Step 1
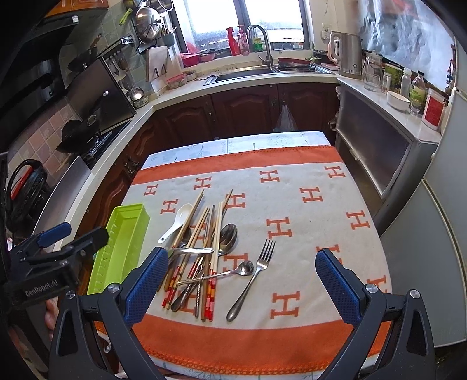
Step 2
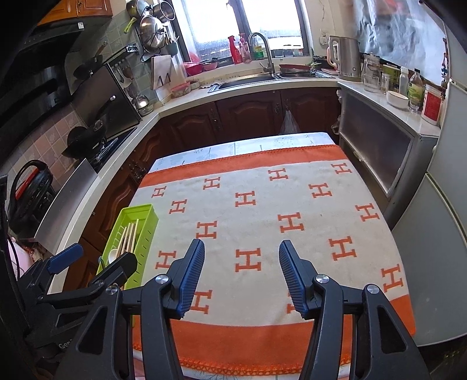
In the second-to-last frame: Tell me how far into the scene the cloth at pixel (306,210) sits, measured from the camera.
About 364 mm.

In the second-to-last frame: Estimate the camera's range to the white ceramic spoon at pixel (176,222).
About 394 mm.

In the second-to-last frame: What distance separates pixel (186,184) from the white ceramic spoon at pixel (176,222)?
About 128 mm.

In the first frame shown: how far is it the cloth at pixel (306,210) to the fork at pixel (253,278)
About 179 mm.

